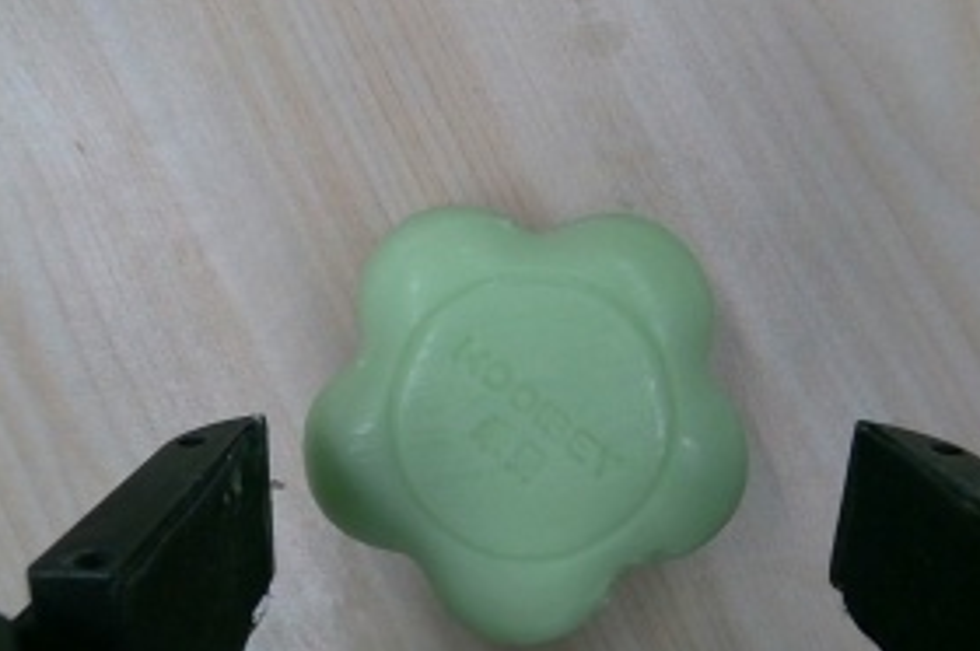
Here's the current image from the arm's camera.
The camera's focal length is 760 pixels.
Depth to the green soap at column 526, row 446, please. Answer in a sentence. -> Seen from the camera, the green soap at column 526, row 446 lies at a depth of 103 mm.
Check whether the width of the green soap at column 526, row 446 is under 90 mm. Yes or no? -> yes
